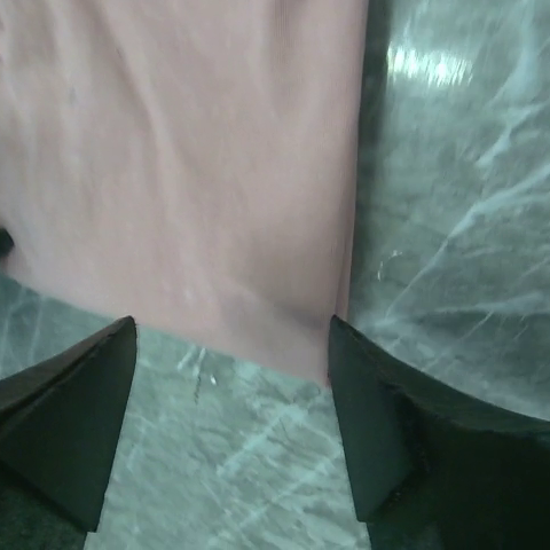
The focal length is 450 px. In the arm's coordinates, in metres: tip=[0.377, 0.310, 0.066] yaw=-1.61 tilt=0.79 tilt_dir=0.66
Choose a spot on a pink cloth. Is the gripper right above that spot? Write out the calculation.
Pink cloth: pixel (162, 146)
Going straight down, the gripper lands at: (271, 304)
Error right in the image ≈ -0.054 m
Error up in the image ≈ 0.057 m
Image right, in the arm's axes = (cos(yaw), sin(yaw)) = (cos(-1.61), sin(-1.61)) = (-0.039, -0.999)
Image up, in the arm's axes = (-sin(yaw), cos(yaw)) = (0.999, -0.039)
Move = error right × image right + error up × image up = -0.054 × (-0.039, -0.999) + 0.057 × (0.999, -0.039) = (0.059, 0.052) m
New position = tip + move = (0.377, 0.310) + (0.059, 0.052) = (0.436, 0.362) m
Length of the move = √(0.059² + 0.052²) = 0.079 m
Lined up (within 0.02 m)? 0.079 ≥ 0.02, so no
